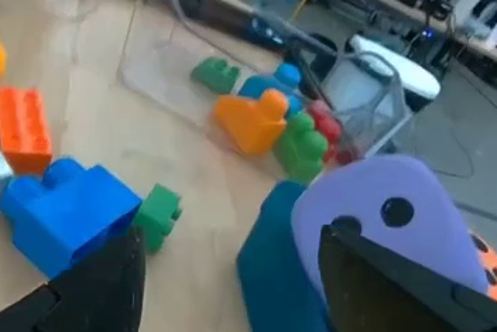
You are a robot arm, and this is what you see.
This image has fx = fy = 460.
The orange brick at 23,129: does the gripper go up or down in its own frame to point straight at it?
Down

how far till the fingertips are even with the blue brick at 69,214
5.0 inches

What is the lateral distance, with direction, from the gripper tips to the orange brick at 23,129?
4.7 inches left

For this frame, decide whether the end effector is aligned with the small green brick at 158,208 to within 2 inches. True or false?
False

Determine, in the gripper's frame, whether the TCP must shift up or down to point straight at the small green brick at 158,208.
Down

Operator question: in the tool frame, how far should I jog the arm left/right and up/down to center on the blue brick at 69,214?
3.0 inches left, then 2.2 inches down

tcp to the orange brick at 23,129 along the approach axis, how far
7.5 inches

